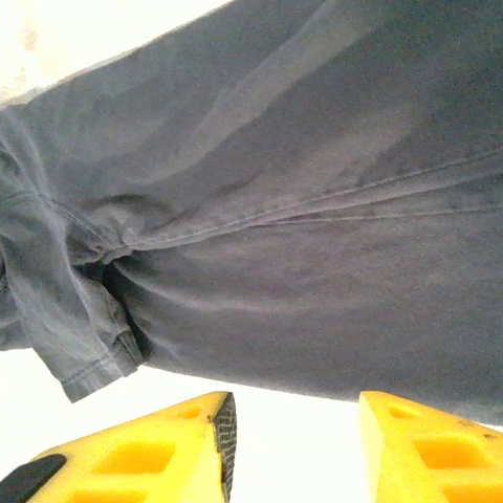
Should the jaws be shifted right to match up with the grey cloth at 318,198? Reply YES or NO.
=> YES
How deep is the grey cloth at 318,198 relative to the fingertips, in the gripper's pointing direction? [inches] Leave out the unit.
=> 5.5
